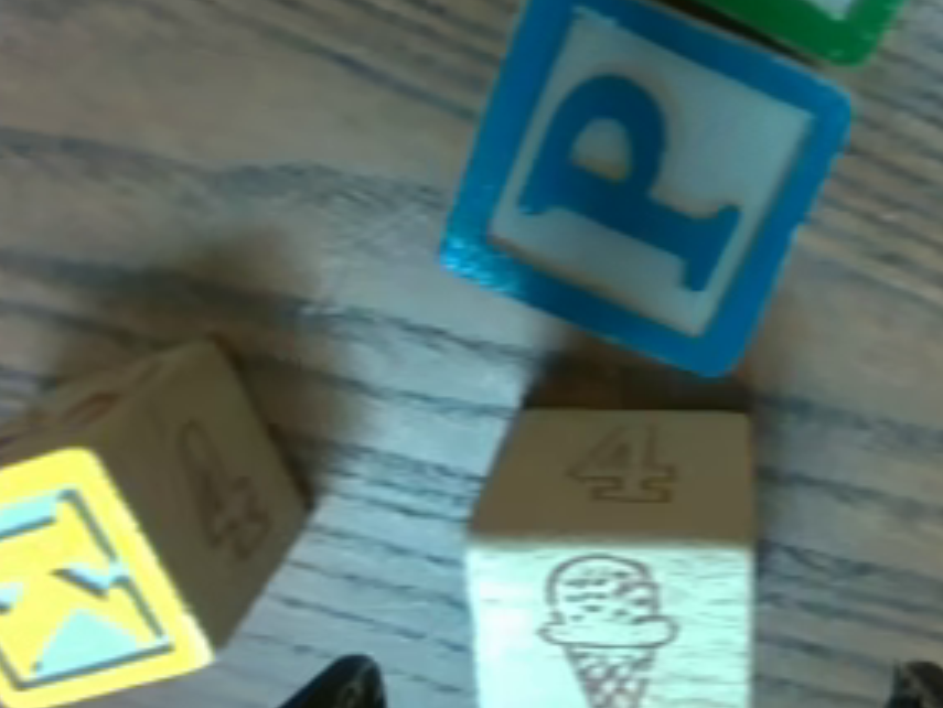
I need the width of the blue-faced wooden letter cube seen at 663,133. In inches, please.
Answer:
1.1
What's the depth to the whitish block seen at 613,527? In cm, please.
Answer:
11.2
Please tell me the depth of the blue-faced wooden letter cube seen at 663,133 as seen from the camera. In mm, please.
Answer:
94
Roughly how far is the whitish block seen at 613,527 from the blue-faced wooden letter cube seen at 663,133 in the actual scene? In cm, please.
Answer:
4.2
